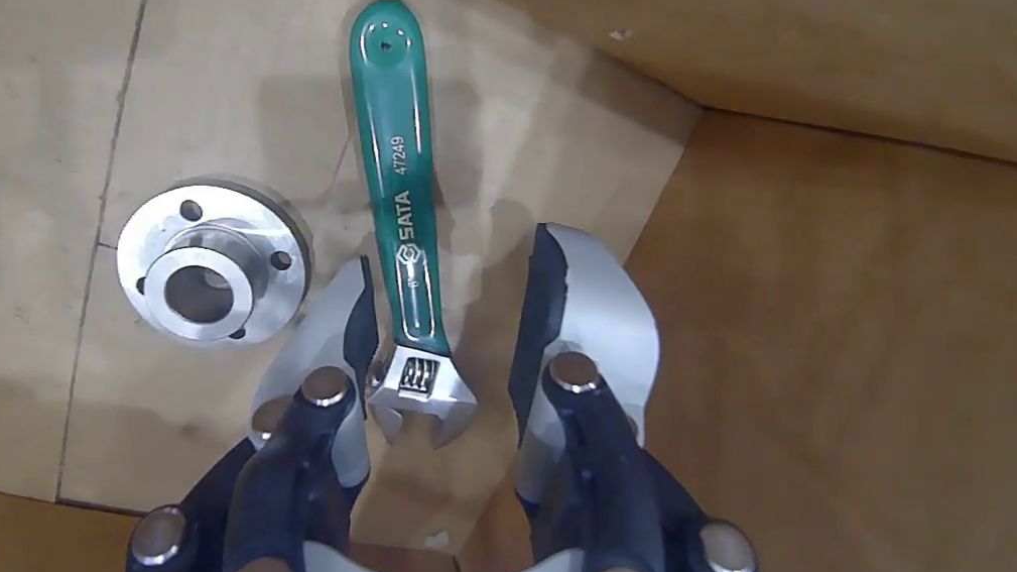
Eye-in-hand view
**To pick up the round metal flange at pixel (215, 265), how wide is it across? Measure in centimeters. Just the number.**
5.7

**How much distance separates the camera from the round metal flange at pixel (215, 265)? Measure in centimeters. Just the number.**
13.8

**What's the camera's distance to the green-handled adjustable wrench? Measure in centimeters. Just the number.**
13.2

